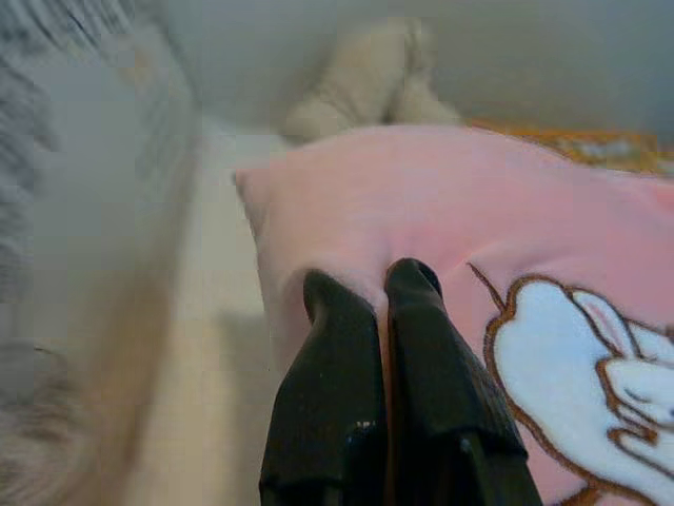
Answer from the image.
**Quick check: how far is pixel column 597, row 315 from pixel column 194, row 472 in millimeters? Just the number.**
307

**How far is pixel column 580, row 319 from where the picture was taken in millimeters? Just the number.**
131

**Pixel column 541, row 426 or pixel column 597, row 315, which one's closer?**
pixel column 541, row 426

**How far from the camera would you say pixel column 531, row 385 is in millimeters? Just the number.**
106

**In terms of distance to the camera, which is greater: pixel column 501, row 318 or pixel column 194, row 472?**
pixel column 194, row 472

